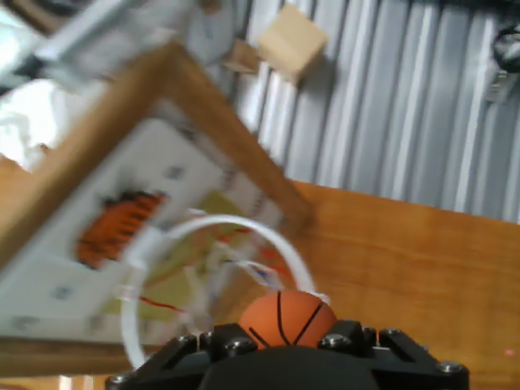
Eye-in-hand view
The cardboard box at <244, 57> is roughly 4 cm across.
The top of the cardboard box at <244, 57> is 3 cm above the work surface.
